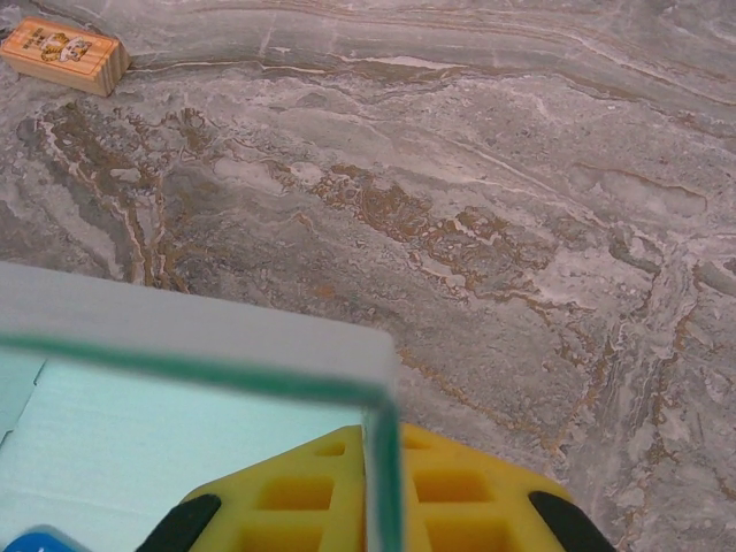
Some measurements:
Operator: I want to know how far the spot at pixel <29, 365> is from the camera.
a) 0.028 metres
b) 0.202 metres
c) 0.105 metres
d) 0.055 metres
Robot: b)
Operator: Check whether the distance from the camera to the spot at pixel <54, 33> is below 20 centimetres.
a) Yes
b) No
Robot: b)
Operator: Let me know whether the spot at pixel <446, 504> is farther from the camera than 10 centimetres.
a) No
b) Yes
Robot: a)
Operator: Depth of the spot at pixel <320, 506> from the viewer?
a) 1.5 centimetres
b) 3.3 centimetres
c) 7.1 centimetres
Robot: c)
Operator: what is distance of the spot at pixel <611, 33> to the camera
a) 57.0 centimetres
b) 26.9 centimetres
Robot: b)
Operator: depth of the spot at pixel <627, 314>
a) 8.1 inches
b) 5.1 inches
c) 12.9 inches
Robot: a)
